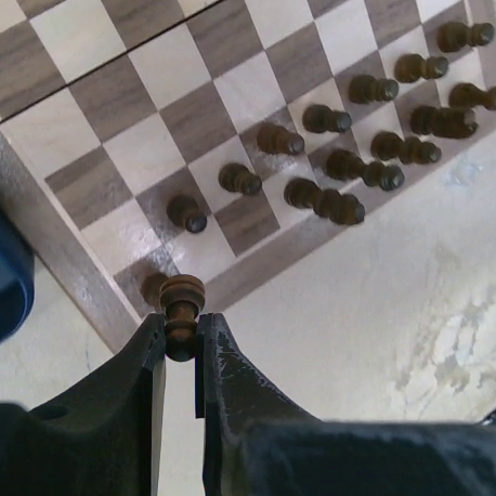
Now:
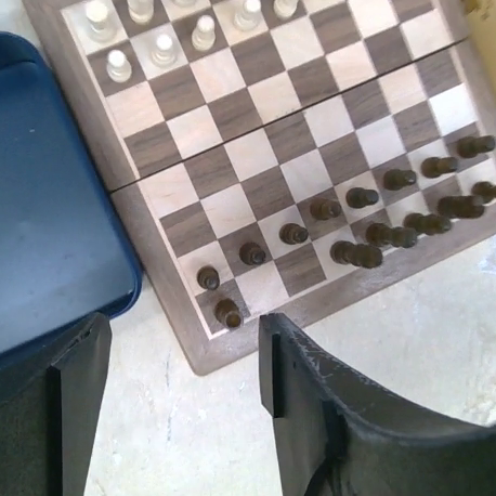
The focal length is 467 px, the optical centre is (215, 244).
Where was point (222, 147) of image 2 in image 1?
[126, 59]
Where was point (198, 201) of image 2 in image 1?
[100, 146]
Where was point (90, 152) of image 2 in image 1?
out of view
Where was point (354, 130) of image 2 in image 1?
[313, 19]
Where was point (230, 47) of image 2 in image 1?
out of view
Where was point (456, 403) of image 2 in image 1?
[409, 329]
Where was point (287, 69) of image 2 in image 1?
out of view
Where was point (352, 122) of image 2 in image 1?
[310, 8]
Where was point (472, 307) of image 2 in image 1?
[432, 227]
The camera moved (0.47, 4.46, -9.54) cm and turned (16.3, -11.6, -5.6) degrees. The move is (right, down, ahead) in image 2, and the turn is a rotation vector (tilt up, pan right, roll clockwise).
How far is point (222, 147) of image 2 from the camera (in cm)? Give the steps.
Same point in image 1: (126, 59)
Lens distortion: small
Corrected for the turn = (126, 59) rotated by (-16.3, 11.6, 5.6) degrees = (235, 200)
Disparity in y = 200 - 147 = 53 px
Pixels from centre = 200 - 244 = -44 px
Depth = (focal length × move down - pixels from centre × move ahead) / disparity = (467 × 4.46 - (-44) × (-9.54)) / 53 = (2082.82 - 419.76) / 53 = 1663.06 / 53 = 31.4 cm
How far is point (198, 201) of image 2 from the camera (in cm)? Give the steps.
Same point in image 1: (100, 146)
Lens distortion: small
Corrected for the turn = (100, 146) rotated by (-16.3, 11.6, 5.6) degrees = (202, 276)
Disparity in y = 276 - 201 = 75 px
Pixels from centre = 276 - 244 = 32 px
Depth = (focal length × move down - pixels from centre × move ahead) / disparity = (467 × 4.46 - 32 × (-9.54)) / 75 = (2082.82 - (-305.28)) / 75 = 2388.1 / 75 = 31.8 cm
